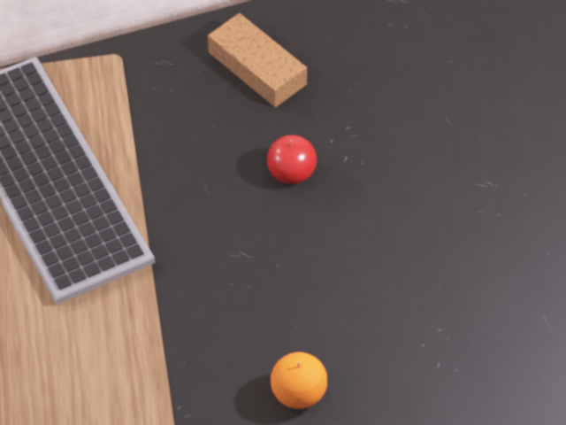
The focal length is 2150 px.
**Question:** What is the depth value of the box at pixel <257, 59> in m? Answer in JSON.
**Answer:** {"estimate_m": 2.74}

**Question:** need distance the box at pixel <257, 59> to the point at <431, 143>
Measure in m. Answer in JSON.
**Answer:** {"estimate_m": 0.25}

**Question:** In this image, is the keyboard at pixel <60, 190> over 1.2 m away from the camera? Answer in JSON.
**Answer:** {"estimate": true}

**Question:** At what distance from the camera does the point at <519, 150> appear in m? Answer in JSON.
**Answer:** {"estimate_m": 2.70}

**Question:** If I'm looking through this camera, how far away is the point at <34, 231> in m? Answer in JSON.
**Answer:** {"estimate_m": 2.61}

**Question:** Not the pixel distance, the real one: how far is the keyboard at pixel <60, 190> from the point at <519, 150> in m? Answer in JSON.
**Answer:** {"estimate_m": 0.57}

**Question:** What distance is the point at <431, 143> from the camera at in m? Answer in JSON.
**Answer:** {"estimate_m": 2.70}

